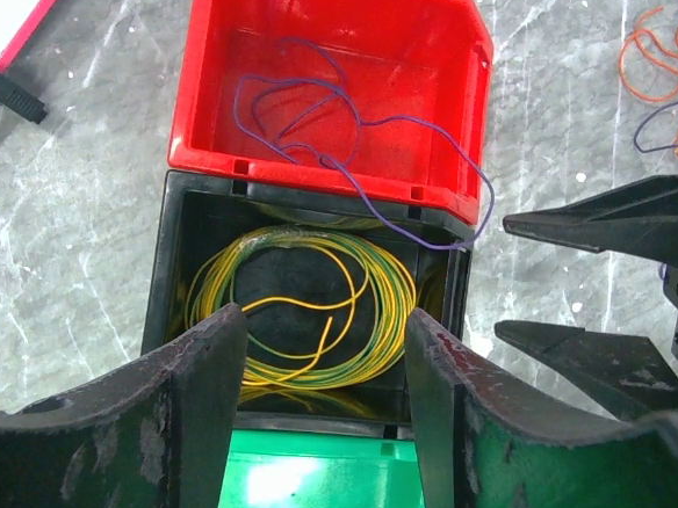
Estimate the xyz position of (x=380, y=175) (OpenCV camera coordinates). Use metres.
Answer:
(0.028, -0.052, 0.335)

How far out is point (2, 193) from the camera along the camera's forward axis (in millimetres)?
297

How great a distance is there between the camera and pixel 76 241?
11.92 inches

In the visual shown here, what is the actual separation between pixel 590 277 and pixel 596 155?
0.090 meters

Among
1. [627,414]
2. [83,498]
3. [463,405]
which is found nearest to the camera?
[83,498]

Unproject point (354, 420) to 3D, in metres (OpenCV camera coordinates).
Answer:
(0.008, 0.083, 0.249)

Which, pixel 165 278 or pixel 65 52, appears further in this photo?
pixel 65 52

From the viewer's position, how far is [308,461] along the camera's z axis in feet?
1.050

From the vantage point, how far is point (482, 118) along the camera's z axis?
0.310 m

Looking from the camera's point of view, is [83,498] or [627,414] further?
[627,414]

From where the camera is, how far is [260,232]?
30.5cm

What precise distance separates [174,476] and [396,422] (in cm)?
18.2

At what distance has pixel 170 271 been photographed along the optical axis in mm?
236

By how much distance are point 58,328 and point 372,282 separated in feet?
0.628

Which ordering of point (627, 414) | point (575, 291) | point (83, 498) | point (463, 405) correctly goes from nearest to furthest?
1. point (83, 498)
2. point (463, 405)
3. point (627, 414)
4. point (575, 291)

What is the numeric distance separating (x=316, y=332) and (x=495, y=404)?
0.809 ft

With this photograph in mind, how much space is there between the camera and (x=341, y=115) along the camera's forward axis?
33.2cm

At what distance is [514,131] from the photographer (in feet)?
1.168

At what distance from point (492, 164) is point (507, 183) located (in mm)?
18

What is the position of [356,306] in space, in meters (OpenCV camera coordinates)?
(0.012, 0.034, 0.325)

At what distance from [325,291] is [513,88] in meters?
0.199

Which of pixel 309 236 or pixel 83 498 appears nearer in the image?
pixel 83 498

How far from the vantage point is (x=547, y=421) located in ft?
0.223
